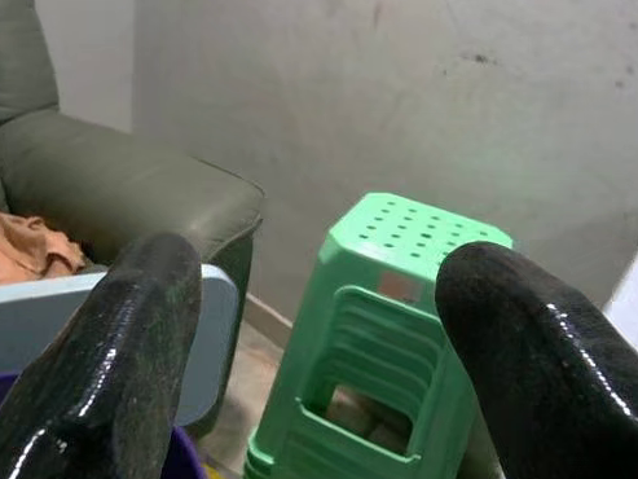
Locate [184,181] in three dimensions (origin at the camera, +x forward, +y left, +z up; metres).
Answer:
(0.860, 0.225, 0.096)

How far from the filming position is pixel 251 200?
863 mm

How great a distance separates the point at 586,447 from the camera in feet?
0.21

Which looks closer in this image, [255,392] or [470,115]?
[470,115]

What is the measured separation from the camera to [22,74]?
98.6 cm

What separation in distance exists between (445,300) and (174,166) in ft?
2.77

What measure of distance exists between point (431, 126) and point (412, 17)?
20.0cm

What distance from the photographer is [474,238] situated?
2.713 ft

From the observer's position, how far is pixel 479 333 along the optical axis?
9.0cm

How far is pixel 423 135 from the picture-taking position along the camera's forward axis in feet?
3.27

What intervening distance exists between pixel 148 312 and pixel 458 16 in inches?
37.89

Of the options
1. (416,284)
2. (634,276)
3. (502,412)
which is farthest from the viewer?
(416,284)

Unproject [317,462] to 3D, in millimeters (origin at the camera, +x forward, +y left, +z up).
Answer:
(860, 3, -358)

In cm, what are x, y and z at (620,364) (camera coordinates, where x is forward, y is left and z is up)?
(6.6, -3.6, -1.5)

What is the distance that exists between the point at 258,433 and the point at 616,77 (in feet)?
2.65

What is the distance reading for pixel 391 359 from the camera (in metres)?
0.79

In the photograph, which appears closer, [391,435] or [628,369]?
[628,369]

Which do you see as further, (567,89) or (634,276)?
(567,89)

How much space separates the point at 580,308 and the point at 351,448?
0.81m

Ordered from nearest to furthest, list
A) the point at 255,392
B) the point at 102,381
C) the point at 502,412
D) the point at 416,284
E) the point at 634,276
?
the point at 102,381 < the point at 502,412 < the point at 634,276 < the point at 416,284 < the point at 255,392

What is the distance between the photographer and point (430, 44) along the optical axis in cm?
94.6

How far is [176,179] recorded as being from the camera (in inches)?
33.98

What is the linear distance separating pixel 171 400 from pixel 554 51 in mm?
926
